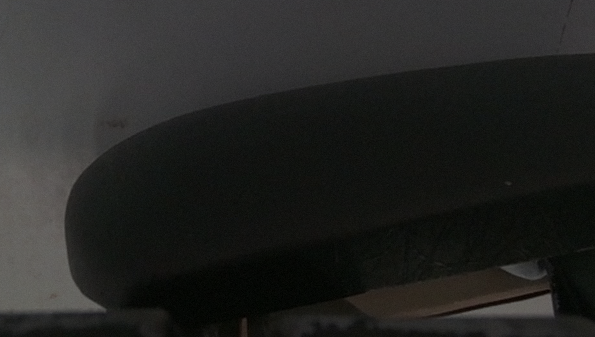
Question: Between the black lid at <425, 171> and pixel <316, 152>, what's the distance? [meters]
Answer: 0.016 m

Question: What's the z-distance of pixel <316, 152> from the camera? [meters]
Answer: 0.082 m

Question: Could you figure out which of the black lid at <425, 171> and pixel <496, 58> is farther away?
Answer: Pixel <496, 58>

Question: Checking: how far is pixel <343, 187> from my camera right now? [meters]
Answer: 0.078 m

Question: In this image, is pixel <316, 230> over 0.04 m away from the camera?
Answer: Yes

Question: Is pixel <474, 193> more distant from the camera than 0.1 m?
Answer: No

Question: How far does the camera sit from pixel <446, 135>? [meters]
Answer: 0.085 m

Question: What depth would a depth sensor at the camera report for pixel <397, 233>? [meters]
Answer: 0.075 m

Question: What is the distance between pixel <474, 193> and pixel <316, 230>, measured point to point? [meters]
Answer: 0.022 m

